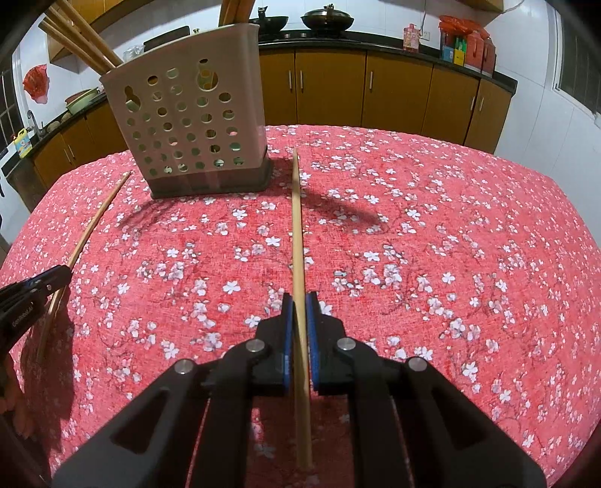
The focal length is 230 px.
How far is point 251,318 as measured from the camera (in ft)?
0.412

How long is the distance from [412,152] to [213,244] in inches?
10.17

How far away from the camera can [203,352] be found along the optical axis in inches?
4.39

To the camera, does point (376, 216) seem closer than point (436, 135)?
Yes

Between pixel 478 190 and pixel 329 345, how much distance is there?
0.257 meters

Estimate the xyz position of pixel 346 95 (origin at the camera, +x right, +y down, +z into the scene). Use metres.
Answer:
(0.262, -0.832, 1.073)

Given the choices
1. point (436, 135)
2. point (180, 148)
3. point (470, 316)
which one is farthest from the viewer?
point (436, 135)

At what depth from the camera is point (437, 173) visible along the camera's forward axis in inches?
8.86

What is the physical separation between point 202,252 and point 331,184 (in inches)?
4.95

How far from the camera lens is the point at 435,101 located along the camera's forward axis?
3.387 ft

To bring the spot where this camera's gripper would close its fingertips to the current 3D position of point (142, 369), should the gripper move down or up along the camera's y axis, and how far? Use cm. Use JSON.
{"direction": "down", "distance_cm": 3.9}

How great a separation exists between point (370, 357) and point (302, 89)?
4.325 ft

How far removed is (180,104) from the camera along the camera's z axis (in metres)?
0.133

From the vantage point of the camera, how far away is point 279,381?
6.5 centimetres

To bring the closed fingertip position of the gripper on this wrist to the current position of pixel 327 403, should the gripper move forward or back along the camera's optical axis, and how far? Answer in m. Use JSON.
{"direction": "back", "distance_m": 0.035}

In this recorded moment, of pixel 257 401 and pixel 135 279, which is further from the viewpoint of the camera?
pixel 135 279

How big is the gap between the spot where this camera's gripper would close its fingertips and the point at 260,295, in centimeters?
2.6

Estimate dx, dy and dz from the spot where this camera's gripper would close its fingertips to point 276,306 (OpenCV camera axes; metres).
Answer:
(-0.015, -0.001, 0.002)

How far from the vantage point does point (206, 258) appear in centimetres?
15.4

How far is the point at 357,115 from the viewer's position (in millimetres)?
1169

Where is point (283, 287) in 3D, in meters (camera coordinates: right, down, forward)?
(-0.010, 0.026, 0.139)

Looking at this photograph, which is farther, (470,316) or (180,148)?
(180,148)

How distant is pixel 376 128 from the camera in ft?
4.034

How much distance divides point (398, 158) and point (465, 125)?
4.982 ft

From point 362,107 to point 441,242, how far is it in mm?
1276

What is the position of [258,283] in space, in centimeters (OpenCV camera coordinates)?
(-2.6, 2.4, 14.1)

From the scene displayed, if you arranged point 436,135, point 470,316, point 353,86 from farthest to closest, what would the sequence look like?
point 436,135
point 353,86
point 470,316
